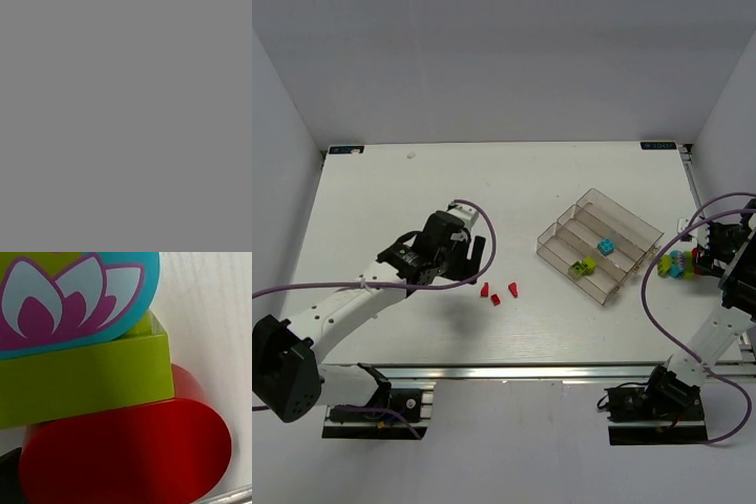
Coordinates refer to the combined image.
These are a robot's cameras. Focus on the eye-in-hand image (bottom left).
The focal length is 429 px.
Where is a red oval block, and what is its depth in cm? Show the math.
Pixel: (127, 459)
Opposite edges: (28, 500), (221, 418)
Apparent size = √((221 − 28)² + (500 − 418)²) = 210 px
Actual size ≈ 6.2 cm
Depth = focal length × actual size ÷ apparent size = 429 × 6.2 ÷ 210 = 12.7 cm
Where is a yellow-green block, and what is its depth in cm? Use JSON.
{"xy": [47, 384], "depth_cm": 11.2}
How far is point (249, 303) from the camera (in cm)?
14.7
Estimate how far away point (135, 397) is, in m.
0.118
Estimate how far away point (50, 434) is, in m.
0.118
